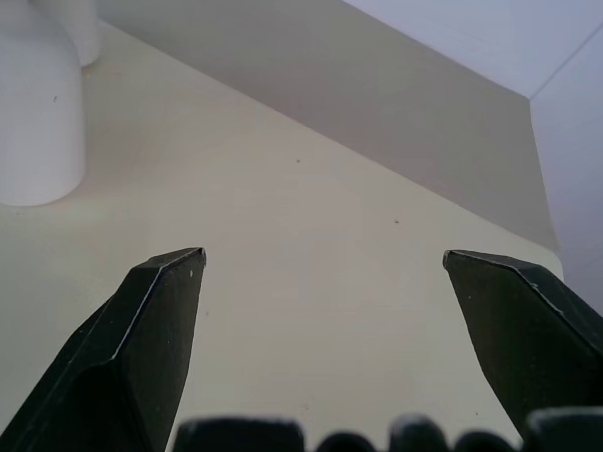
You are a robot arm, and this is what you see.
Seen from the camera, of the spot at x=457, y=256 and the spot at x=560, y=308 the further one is the spot at x=457, y=256.
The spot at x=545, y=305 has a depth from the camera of 2.7 inches.
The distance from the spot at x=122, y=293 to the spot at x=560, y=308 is 2.9 inches.
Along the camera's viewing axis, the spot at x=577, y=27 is 25.5 inches out.
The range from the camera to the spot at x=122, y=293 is 2.7 inches.
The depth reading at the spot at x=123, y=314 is 2.5 inches.
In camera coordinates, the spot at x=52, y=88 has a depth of 8.6 inches.
